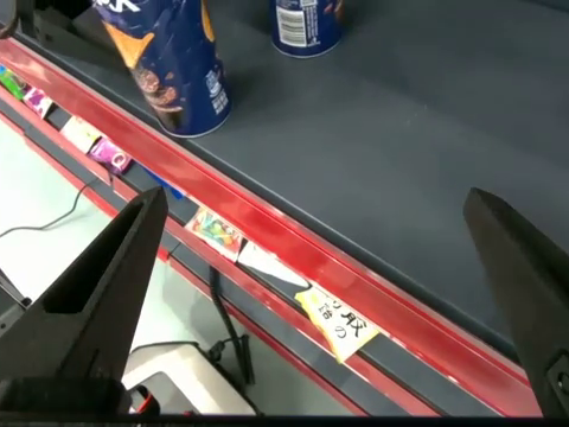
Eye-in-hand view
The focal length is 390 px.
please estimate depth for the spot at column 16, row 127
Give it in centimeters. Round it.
around 150 centimetres

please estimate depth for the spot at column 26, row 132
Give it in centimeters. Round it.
around 148 centimetres

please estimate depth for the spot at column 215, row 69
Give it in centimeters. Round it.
around 27 centimetres

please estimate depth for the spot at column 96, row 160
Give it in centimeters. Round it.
around 87 centimetres

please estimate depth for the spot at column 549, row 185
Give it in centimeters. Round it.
around 26 centimetres

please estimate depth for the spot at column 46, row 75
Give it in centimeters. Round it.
around 40 centimetres

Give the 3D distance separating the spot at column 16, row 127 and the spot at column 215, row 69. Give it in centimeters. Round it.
around 160 centimetres

